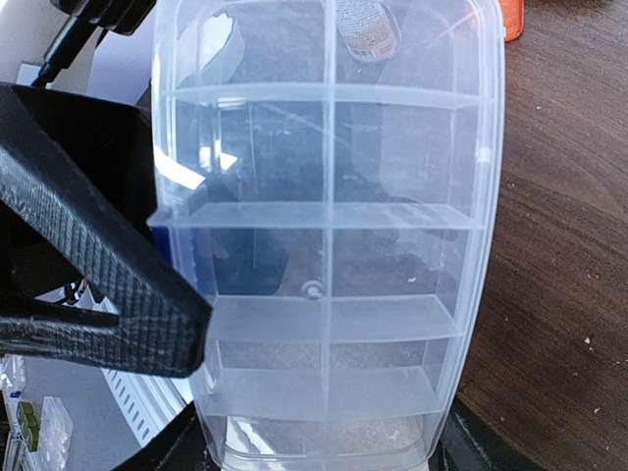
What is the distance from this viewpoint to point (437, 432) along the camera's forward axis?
76mm

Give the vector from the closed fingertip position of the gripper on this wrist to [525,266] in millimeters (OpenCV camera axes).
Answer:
(125, -34, 85)

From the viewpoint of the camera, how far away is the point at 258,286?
0.07m

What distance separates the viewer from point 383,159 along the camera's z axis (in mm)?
61

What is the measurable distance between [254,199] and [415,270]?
0.04 metres

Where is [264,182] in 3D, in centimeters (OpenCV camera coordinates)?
(-1.0, -1.0, 6.1)

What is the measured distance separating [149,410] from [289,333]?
0.942 feet

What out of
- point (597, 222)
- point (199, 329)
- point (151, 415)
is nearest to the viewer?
point (199, 329)

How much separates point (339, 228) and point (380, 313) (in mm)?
21

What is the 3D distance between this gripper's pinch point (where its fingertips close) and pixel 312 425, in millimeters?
21

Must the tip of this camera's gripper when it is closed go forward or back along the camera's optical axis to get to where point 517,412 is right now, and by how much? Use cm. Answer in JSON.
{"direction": "forward", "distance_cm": 6.0}

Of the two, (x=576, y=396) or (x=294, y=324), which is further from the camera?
(x=576, y=396)

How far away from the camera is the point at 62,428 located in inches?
11.84

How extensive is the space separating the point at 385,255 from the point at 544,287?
16.2cm

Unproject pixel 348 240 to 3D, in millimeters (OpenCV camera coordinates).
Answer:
(6, 1, 65)

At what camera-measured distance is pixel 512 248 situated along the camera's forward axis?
18.4 centimetres

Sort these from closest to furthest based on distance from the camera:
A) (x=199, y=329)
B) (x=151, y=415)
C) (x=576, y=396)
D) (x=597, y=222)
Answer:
(x=199, y=329) < (x=576, y=396) < (x=597, y=222) < (x=151, y=415)

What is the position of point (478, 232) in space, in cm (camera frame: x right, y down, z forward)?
(3.3, 0.0, 6.3)

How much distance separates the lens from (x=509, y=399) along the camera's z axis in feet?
0.51

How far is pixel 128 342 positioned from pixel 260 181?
4.0 centimetres

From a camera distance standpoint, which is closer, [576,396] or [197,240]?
[197,240]

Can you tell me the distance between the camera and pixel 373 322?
68 mm

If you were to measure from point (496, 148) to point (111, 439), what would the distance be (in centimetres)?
41.7

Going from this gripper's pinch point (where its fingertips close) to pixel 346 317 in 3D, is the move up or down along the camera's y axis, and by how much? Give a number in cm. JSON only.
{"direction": "up", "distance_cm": 3.7}

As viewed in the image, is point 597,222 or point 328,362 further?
point 597,222

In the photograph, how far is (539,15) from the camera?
0.718ft

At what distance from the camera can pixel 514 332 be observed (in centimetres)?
16.8
